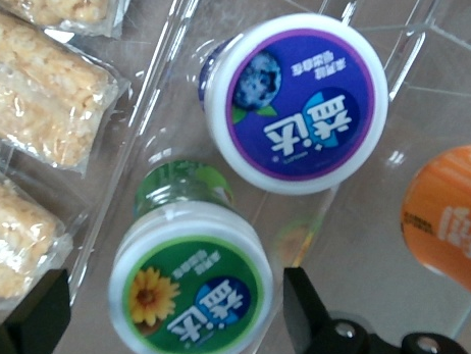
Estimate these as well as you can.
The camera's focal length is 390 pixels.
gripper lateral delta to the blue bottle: 0.04 m to the right
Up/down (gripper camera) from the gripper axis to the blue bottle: Up
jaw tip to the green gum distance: 0.03 m
